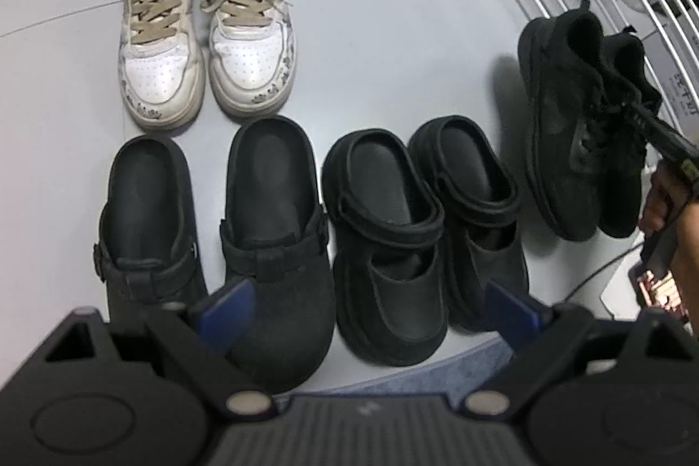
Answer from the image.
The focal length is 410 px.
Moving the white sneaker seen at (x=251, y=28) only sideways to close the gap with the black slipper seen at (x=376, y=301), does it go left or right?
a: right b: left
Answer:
a
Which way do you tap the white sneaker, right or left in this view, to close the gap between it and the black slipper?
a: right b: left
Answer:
a
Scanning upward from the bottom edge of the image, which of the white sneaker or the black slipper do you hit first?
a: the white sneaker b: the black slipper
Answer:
b
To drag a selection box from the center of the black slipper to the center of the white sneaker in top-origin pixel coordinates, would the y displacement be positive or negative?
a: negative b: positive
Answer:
a
